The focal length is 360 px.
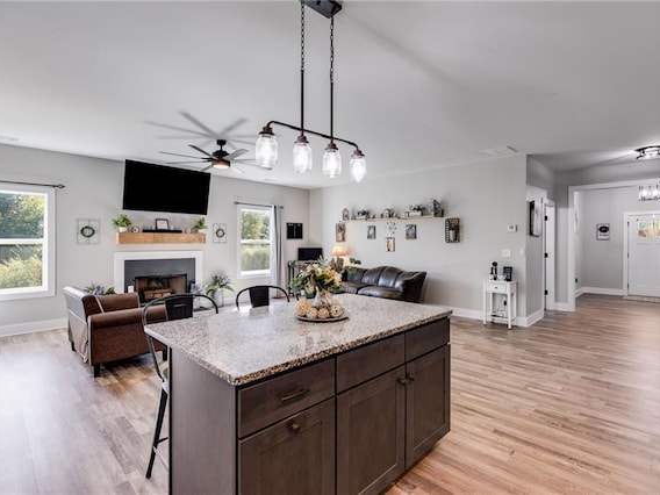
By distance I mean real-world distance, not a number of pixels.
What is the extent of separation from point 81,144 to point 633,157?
8688 mm

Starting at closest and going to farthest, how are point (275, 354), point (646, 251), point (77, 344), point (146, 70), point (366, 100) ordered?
point (275, 354) → point (146, 70) → point (366, 100) → point (77, 344) → point (646, 251)

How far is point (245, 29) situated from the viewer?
2321mm

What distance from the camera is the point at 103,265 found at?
604 cm

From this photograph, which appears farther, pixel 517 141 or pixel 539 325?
pixel 539 325

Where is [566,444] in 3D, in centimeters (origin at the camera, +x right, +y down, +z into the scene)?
(164, 137, 247)

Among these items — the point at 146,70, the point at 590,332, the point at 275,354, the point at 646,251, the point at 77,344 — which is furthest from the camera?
the point at 646,251

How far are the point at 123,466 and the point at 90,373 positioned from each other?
1937 mm

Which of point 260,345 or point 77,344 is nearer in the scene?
point 260,345

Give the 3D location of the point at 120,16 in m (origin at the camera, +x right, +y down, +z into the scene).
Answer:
(-1.30, -1.43, 2.20)

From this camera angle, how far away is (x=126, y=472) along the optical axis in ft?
7.21

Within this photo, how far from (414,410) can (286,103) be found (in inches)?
115

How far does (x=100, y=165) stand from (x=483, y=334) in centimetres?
674

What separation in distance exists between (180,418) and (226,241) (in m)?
6.20

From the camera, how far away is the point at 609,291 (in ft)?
29.0

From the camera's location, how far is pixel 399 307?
8.49 ft

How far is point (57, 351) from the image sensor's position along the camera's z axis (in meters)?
4.47

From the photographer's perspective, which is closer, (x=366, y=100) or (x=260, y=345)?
(x=260, y=345)

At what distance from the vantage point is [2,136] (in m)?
4.74

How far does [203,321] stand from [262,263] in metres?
6.27

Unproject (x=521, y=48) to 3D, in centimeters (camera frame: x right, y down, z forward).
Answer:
(135, -141, 252)

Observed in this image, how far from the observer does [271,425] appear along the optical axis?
1.42 metres

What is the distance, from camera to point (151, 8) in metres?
2.12
